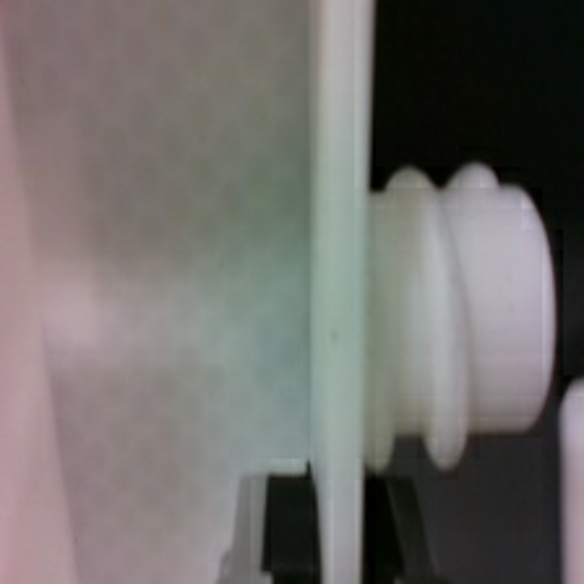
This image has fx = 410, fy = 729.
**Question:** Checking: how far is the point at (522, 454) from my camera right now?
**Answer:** Its depth is about 0.107 metres.

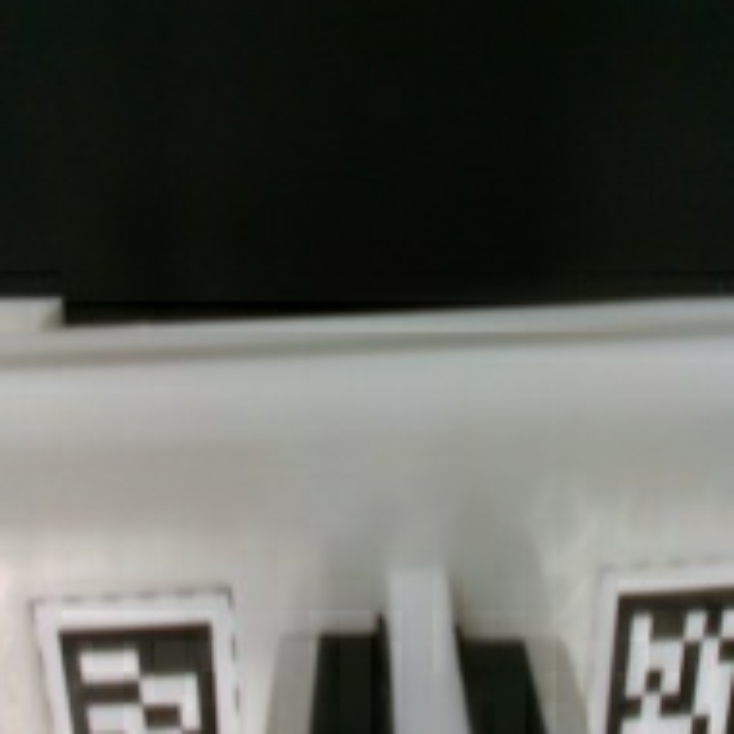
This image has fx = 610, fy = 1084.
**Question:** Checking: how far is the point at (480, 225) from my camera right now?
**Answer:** Its depth is about 0.147 metres.

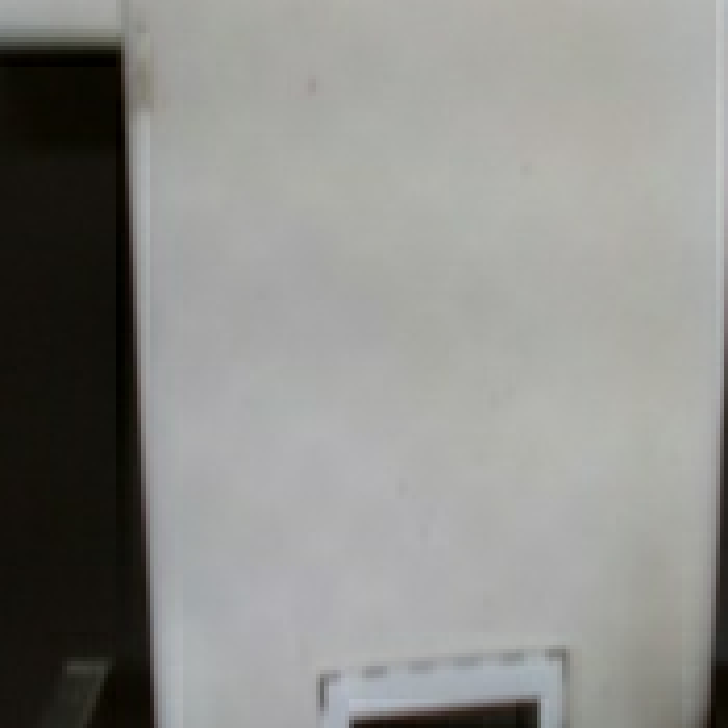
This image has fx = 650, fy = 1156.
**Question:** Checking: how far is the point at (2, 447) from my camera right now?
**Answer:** Its depth is about 0.223 metres.

